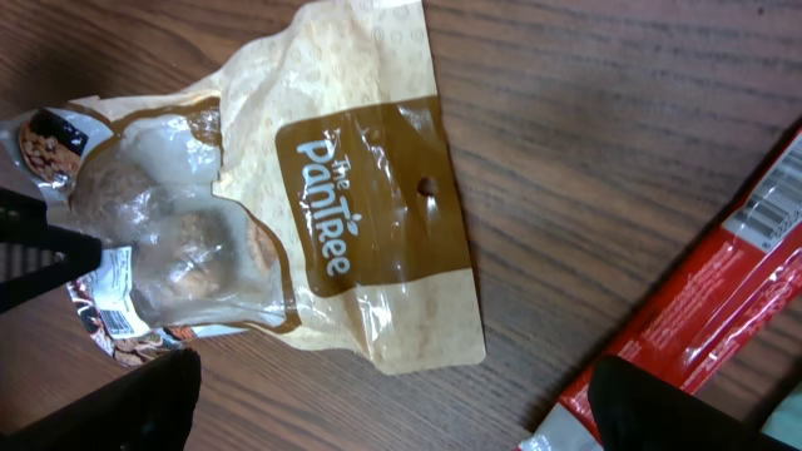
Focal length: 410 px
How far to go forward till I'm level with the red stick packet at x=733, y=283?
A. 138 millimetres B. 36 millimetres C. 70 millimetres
B
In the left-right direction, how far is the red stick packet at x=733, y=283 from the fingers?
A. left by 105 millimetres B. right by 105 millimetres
B
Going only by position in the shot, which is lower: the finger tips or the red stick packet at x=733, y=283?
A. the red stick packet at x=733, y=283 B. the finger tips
B
